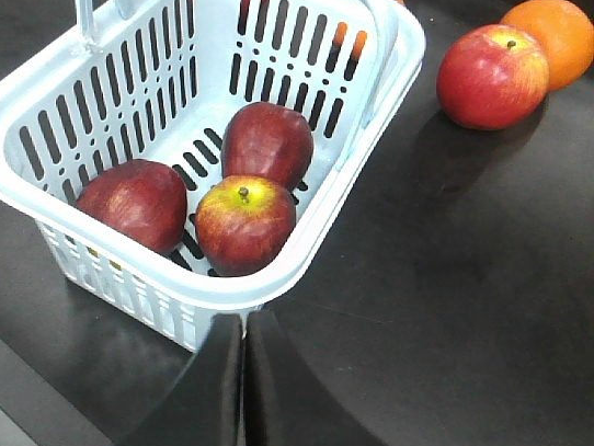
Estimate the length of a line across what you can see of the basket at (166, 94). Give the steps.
Real size ~ 19.8 cm
Opposite edges: (64, 33), (344, 201)
Size in pixels = sqrt((344 - 64)**2 + (201 - 33)**2) = 327 px
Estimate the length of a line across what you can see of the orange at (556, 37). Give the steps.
Real size ~ 9.0 cm
Opposite edges: (530, 0), (582, 74)
Size in pixels = sqrt((582 - 530)**2 + (74 - 0)**2) = 90 px
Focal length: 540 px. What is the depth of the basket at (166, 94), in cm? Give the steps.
Distance from the camera = focal length * real size / size in pixels = 540 * 19.8 / 327 = 32.7 cm
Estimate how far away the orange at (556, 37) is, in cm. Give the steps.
Distance from the camera = focal length * real size / size in pixels = 540 * 9.0 / 90 = 54.0 cm
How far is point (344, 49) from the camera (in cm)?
41.2
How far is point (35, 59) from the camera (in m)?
0.322
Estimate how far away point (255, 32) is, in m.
0.455
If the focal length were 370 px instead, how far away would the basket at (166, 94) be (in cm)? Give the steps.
Distance from the camera = focal length * real size / size in pixels = 370 * 19.8 / 327 = 22.4 cm
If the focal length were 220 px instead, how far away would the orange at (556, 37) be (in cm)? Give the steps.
Distance from the camera = focal length * real size / size in pixels = 220 * 9.0 / 90 = 22.0 cm
